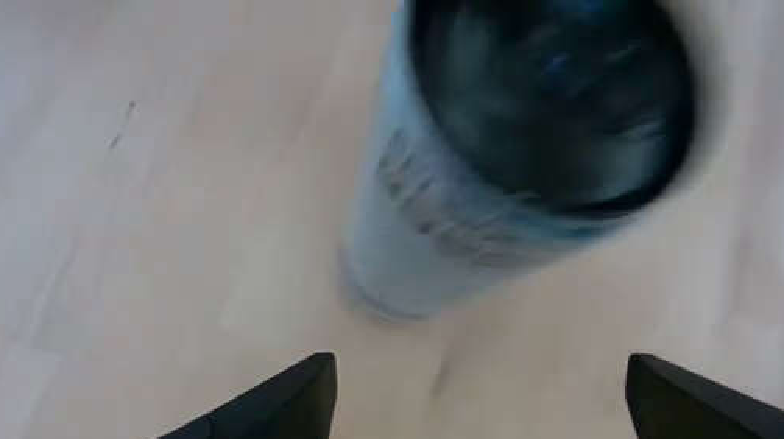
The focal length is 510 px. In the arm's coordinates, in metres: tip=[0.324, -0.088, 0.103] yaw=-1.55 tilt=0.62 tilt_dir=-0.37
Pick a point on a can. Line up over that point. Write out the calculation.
Can: pixel (522, 142)
Going straight down, the gripper lands at: (387, 385)
Gap right in the picture ≈ -0.002 m
Gap up in the picture ≈ 0.039 m
Picture right, in the arm's axes = (cos(yaw), sin(yaw)) = (cos(-1.55), sin(-1.55)) = (0.021, -1.000)
Picture up, in the arm's axes = (-sin(yaw), cos(yaw)) = (1.000, 0.021)
Move = gap right × picture right + gap up × picture up = -0.002 × (0.021, -1.000) + 0.039 × (1.000, 0.021) = (0.039, 0.003) m
New position = tip + move = (0.324, -0.088) + (0.039, 0.003) = (0.363, -0.085) m
Distance to move = √(0.039² + 0.003²) = 0.039 m
Lined up before the move (within 0.02 m)? 0.039 ≥ 0.02, so no
